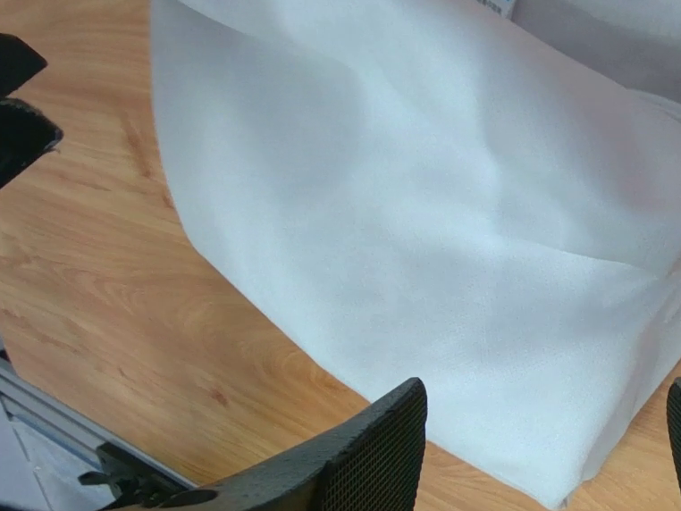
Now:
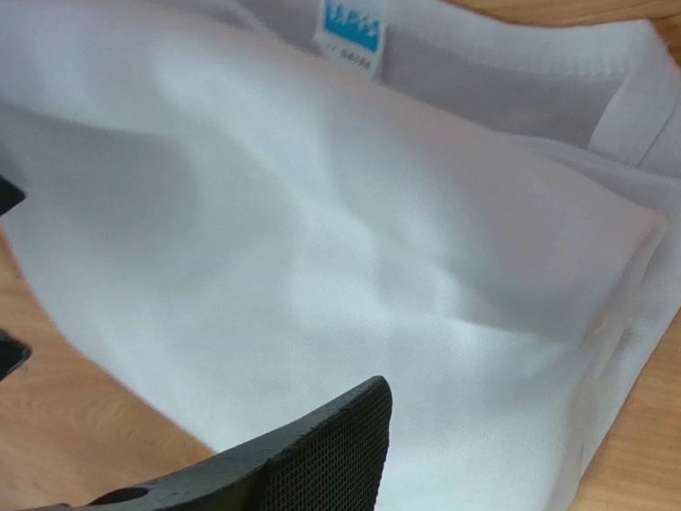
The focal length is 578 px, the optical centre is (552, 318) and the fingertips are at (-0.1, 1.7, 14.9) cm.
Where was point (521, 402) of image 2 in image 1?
[597, 330]
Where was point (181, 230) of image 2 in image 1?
[315, 144]
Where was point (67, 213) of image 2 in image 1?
[218, 115]
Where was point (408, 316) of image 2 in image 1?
[506, 241]
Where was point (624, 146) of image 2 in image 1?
out of view
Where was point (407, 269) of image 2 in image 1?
[517, 197]
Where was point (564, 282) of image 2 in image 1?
[660, 219]
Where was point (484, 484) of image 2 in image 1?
[546, 405]
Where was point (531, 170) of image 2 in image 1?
[644, 115]
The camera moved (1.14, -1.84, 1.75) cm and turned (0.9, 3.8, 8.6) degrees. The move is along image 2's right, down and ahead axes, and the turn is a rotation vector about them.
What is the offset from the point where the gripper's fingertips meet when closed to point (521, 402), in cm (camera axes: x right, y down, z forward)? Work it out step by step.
Match in image 1: (597, 330)
Lens distortion: small
Without the rotation = (597, 330) rotated by (-0.9, -3.8, -8.6) degrees = (561, 335)
Parallax in y = 335 - 402 = -67 px
Pixels from centre = 335 - 318 = 17 px
Depth = (focal length * move down - pixels from centre * move ahead) / parallax = (578 * (-1.84) - 17 * 1.75) / (-67) = (-1063.52 - 29.75) / (-67) = -1093.27 / (-67) = 16.3 cm
Right of the camera = (x - centre x) * depth / focal length = (521 - 552) * 16.3 / 578 = -0.9 cm
Down from the camera = (y - centre y) * depth / focal length = (402 - 318) * 16.3 / 578 = 2.4 cm
From the fingertips = (right, down, depth) - fingertips = (-0.9, 2.4, 16.3) - (-0.1, 1.7, 14.9) = (-0.8, 0.7, 1.4) cm
If I closed now, would that point be between the fingertips? maybe
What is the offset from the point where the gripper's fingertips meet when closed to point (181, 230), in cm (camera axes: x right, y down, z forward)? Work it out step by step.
Match in image 1: (315, 144)
Lens distortion: small
Without the rotation = (315, 144) rotated by (-0.9, -3.8, -8.6) degrees = (246, 190)
Parallax in x = 246 - 181 = 65 px
Pixels from centre = 246 - 552 = -306 px
Depth = (focal length * move right - pixels from centre * move ahead) / parallax = (578 * 1.14 - (-306) * 1.75) / 65 = (658.92 - (-535.5)) / 65 = 1194.42 / 65 = 18.4 cm
Right of the camera = (x - centre x) * depth / focal length = (181 - 552) * 18.4 / 578 = -11.8 cm
Down from the camera = (y - centre y) * depth / focal length = (230 - 318) * 18.4 / 578 = -2.8 cm
From the fingertips = (right, down, depth) - fingertips = (-11.8, -2.8, 18.4) - (-0.1, 1.7, 14.9) = (-11.7, -4.5, 3.5) cm
If I closed now, would that point be between the fingertips? no
